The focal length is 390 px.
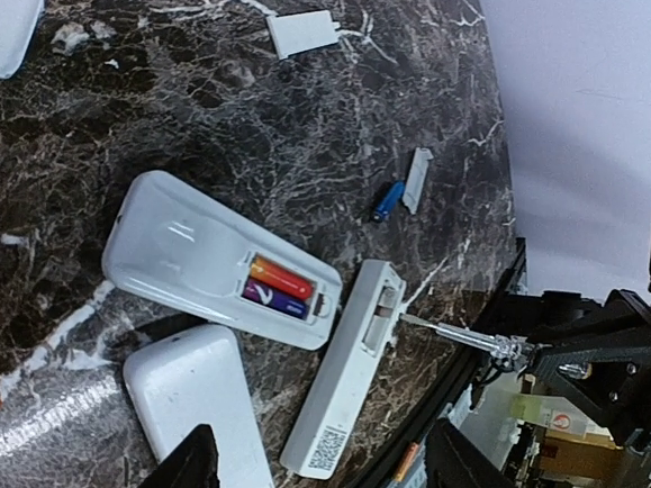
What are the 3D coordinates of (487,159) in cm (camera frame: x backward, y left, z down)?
(-48.5, -22.0, -11.4)

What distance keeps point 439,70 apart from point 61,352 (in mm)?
399

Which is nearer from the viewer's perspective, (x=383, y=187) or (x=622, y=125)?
(x=383, y=187)

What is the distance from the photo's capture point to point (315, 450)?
0.205m

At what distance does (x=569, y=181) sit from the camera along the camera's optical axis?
1.947 feet

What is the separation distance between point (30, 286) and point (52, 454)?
0.071 metres

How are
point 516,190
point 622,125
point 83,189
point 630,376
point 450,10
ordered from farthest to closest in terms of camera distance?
point 516,190 → point 622,125 → point 450,10 → point 630,376 → point 83,189

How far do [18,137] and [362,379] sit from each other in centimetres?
22.8

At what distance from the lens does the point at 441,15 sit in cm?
38.0

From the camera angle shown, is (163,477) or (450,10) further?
(450,10)

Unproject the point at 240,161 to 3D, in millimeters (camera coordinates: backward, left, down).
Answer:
(-185, 42, -41)

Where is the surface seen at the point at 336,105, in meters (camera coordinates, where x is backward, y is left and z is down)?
(-0.241, -0.008, -0.090)

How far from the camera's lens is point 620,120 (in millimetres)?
497

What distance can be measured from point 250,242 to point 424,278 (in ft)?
0.714

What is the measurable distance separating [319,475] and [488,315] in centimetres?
37.4

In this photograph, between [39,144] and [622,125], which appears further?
[622,125]

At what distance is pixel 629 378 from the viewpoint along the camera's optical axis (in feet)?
0.546

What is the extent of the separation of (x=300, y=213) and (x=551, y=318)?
1.366ft

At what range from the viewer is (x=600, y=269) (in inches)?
23.72

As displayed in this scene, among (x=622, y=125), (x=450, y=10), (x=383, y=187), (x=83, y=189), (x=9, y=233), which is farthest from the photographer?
(x=622, y=125)

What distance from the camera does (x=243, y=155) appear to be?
18.7 cm

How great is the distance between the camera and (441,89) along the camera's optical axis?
1.207 feet

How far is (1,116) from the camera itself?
0.099m
